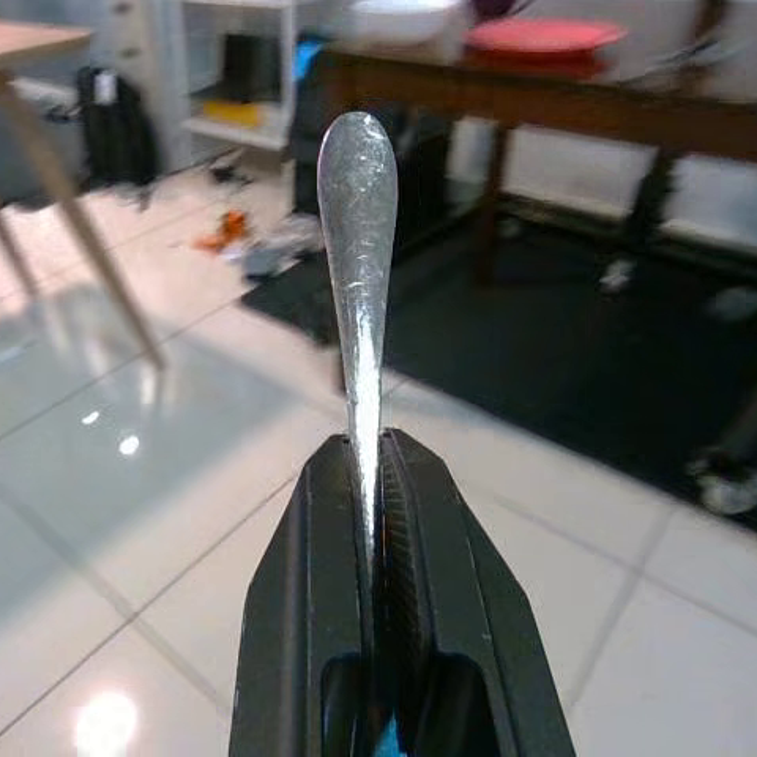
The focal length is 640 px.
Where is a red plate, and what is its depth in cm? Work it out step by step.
Pixel: (529, 38)
Edges: (469, 35), (617, 39)
Span in pixels = √((617 - 469)² + (39 - 35)²) = 148 px
Real span ≈ 18.8 cm
Depth = focal length × real span / span in pixels = 640 × 18.8 / 148 = 81.3 cm
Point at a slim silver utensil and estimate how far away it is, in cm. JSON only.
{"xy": [357, 180], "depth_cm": 12.2}
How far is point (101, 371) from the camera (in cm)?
132.5
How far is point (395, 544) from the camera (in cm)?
7.9
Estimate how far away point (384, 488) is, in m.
0.090
